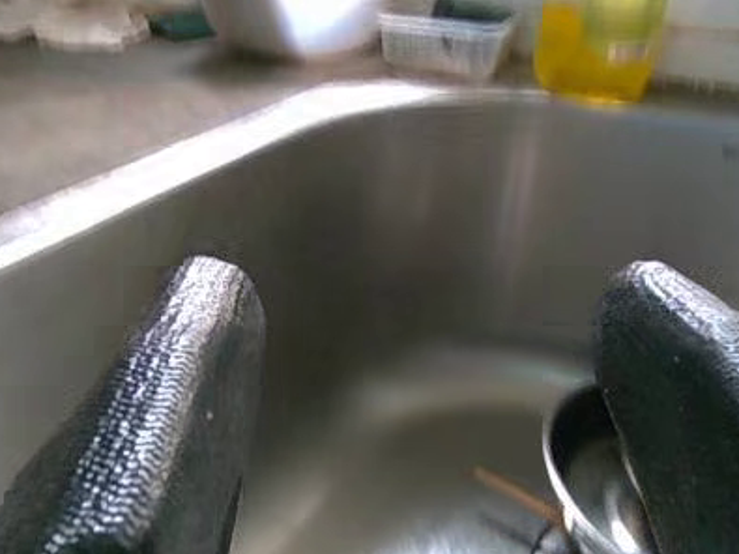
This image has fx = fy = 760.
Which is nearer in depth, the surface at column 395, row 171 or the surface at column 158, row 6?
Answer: the surface at column 395, row 171
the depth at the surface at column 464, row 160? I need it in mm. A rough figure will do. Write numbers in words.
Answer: four hundred forty-two millimetres
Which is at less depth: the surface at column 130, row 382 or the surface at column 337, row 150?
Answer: the surface at column 130, row 382
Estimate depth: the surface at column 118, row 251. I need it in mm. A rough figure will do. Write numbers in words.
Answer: two hundred eighty-six millimetres
